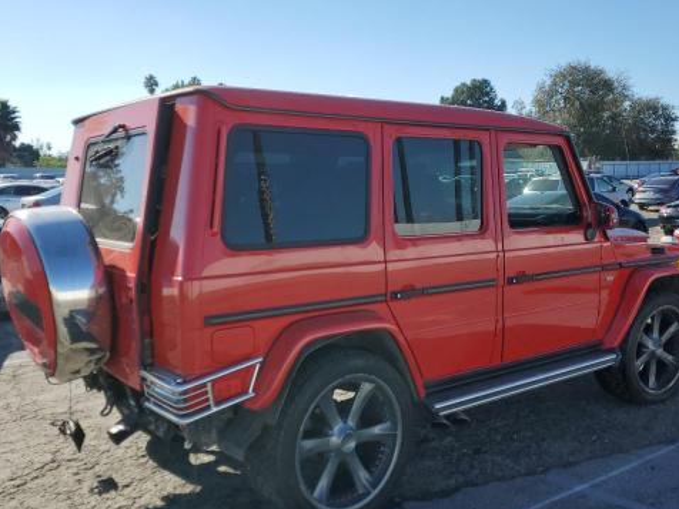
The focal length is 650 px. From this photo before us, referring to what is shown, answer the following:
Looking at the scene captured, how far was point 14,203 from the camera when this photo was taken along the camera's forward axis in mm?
23234

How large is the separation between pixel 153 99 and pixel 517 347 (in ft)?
8.40

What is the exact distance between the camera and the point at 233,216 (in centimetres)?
294

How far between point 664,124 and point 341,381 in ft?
248

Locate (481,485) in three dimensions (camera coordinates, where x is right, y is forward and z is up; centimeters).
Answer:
(81, 372, -133)

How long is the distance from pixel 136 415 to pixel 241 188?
130 centimetres

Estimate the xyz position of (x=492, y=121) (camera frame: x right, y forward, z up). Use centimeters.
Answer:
(92, 395, 80)

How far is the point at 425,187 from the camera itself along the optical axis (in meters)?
3.64

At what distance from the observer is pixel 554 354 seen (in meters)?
4.31

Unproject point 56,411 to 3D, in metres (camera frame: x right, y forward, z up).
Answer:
(-2.14, 4.92, -1.19)

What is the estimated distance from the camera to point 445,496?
141 inches

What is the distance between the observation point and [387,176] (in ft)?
11.4

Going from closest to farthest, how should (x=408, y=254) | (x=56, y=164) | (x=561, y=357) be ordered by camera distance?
1. (x=408, y=254)
2. (x=561, y=357)
3. (x=56, y=164)

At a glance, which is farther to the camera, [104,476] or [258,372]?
[104,476]

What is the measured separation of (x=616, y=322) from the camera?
4.62 metres

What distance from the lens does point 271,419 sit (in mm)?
2986

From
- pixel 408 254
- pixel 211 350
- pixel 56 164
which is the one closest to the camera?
pixel 211 350

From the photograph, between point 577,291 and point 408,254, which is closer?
point 408,254

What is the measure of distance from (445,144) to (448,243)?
567 millimetres

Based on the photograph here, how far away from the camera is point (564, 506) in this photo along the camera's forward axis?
3.47 meters

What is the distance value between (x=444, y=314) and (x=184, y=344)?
1509 millimetres

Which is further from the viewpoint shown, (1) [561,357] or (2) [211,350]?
(1) [561,357]

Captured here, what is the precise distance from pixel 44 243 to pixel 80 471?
1.65m
